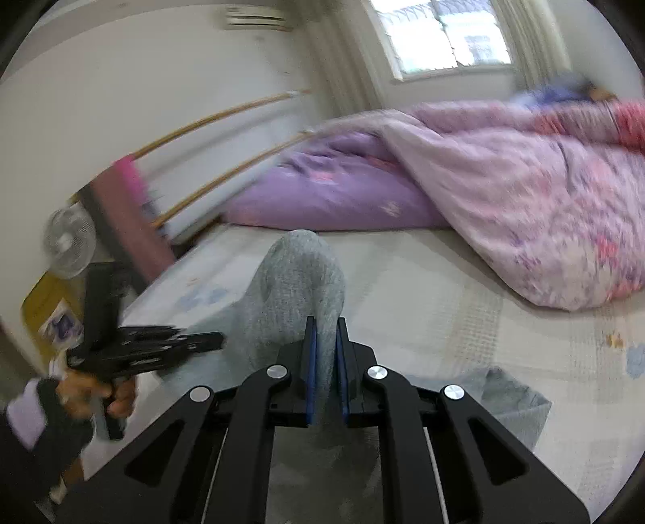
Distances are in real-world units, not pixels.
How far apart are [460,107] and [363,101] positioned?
2098mm

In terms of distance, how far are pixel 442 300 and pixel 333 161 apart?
0.656 m

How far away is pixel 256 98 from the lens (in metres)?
2.003

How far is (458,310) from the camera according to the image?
1.051ft

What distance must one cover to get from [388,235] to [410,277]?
149 millimetres

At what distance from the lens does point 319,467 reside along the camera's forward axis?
20.7 cm

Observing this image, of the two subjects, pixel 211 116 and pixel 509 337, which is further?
pixel 211 116

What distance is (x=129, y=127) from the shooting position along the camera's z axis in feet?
3.777

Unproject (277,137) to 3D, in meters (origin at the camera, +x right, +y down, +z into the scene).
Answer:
(-0.452, -1.282, 2.285)

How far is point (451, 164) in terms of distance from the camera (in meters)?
0.398

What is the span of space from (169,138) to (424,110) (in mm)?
1461

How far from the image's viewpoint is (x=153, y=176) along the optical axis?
1.417 meters

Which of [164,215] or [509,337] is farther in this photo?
[164,215]

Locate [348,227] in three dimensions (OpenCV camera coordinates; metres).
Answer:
(0.064, -0.084, 0.587)

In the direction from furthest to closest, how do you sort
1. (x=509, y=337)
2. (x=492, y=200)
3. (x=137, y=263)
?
(x=137, y=263) → (x=492, y=200) → (x=509, y=337)

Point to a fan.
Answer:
[69, 242]

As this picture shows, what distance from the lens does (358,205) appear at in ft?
1.833

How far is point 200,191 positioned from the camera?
1.462 meters
